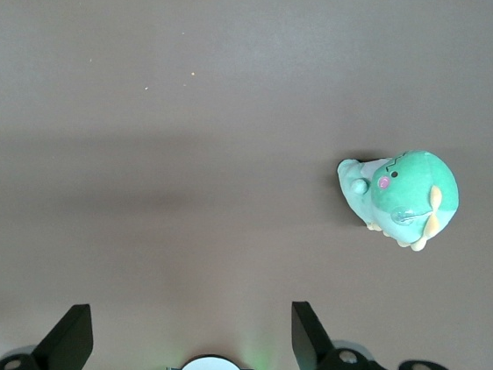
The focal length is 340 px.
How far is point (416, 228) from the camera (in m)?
0.436
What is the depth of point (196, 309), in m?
0.683
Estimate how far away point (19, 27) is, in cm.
53.7
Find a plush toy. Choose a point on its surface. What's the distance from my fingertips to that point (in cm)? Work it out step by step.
Where the fingertips would meet: at (192, 309), depth ~ 16.4 cm
Plush toy: at (403, 195), depth ~ 43.3 cm
Forward = object depth - fingertip depth = 43.3 - 16.4 = 26.9 cm
Right of the fingertips ~ 25.4 cm
Down from the fingertips ~ -4.7 cm
Total distance = sqrt(forward**2 + right**2 + down**2) = sqrt(26.9**2 + 25.4**2 + (-4.7)**2) = 37.3 cm
